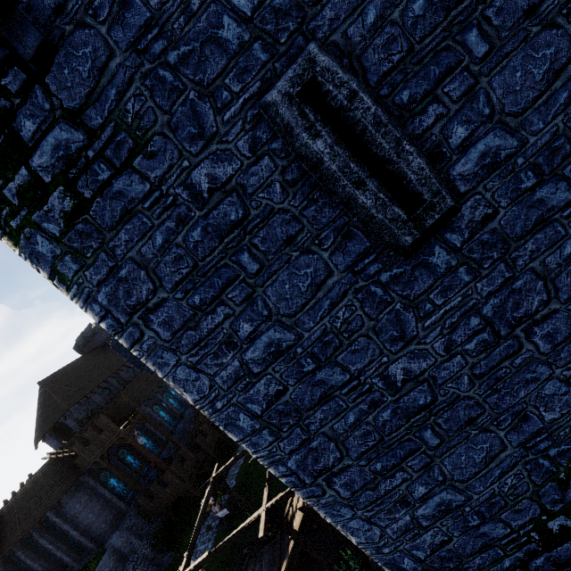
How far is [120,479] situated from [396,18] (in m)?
40.3

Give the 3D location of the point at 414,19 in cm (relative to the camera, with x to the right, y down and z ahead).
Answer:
(139, -287, 308)

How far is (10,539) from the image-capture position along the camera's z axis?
2669cm

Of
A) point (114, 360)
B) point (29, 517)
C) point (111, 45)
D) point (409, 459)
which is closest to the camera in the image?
point (111, 45)

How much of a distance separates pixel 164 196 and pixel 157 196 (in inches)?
3.6

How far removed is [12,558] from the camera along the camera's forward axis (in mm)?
27438

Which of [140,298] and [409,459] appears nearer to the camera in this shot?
[140,298]

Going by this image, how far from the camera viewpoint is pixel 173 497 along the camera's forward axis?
27469mm

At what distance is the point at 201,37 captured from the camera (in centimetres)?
319

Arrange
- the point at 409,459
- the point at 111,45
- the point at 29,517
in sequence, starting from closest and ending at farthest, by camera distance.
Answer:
the point at 111,45
the point at 409,459
the point at 29,517

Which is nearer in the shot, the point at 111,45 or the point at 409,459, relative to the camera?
the point at 111,45

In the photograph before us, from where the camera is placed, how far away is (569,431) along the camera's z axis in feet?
13.2

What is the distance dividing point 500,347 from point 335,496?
325cm

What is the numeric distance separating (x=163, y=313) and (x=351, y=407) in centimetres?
294

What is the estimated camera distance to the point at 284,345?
3.91 m

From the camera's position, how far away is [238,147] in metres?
3.41

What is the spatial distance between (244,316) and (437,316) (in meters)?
2.54

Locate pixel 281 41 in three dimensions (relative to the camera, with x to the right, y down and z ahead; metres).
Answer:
(-0.04, -2.71, 3.17)

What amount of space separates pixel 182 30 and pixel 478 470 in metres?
6.92

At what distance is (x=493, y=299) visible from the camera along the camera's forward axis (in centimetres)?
367

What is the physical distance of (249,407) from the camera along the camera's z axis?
412 centimetres

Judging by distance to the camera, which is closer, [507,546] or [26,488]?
[507,546]

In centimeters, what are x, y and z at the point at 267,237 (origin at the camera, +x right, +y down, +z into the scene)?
(-23, -60, 362)
